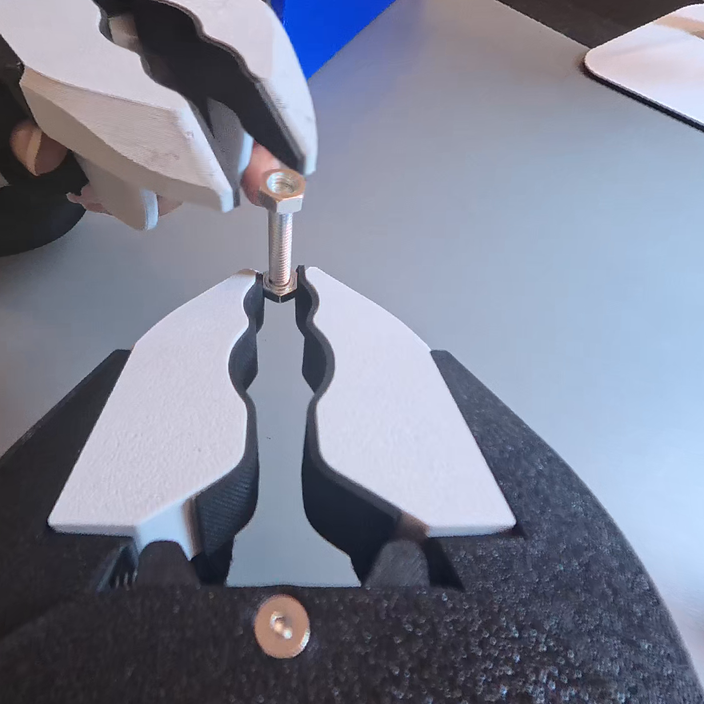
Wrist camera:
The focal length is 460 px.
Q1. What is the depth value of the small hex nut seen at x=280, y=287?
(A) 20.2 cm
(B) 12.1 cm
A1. (B) 12.1 cm

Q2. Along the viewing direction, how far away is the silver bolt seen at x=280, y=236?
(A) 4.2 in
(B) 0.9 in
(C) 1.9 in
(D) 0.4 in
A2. (A) 4.2 in

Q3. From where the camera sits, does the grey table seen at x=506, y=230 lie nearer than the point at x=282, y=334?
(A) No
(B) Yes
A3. (A) No

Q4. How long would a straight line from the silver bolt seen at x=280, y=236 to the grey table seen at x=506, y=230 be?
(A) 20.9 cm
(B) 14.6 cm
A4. (A) 20.9 cm

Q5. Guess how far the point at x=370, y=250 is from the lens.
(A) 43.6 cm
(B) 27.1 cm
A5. (B) 27.1 cm

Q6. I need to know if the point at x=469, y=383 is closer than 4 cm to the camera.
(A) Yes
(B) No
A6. (B) No

